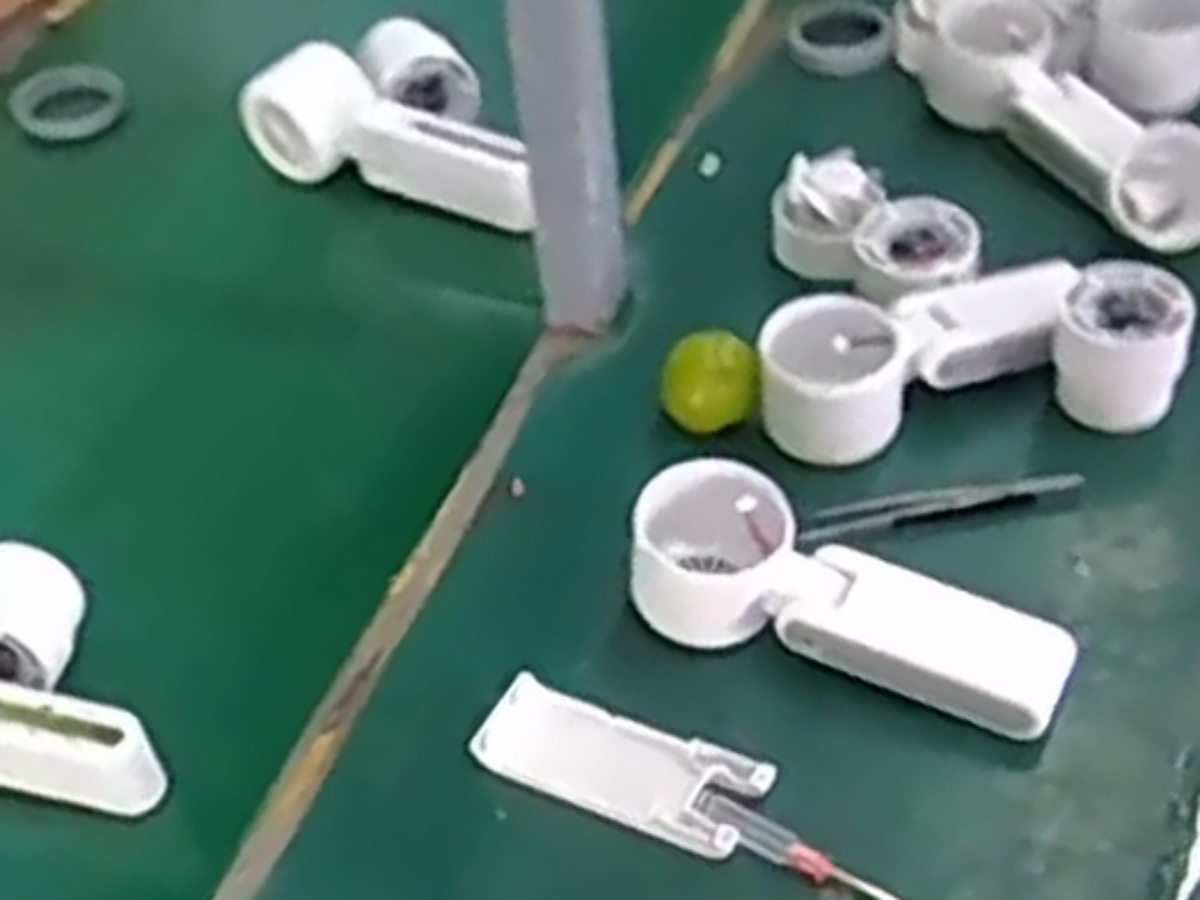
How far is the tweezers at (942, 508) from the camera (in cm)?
69.0
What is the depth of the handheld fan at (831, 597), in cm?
63.6
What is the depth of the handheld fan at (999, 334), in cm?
72.2
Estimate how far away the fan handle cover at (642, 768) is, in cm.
61.9
